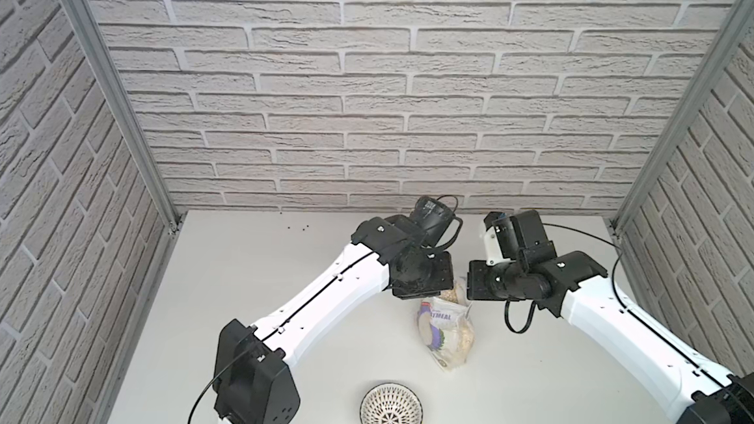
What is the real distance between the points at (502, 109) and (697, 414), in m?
0.75
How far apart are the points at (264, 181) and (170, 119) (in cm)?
24.7
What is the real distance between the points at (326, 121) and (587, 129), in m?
0.59
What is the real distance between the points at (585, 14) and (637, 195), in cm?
49.5
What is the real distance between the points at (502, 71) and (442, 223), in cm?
45.6
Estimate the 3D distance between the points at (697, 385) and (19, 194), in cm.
92.4
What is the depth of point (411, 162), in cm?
112.5
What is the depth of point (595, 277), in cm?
58.3
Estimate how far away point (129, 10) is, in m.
0.86
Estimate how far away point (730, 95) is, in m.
0.90
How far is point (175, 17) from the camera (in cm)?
87.4
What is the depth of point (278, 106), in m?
1.01
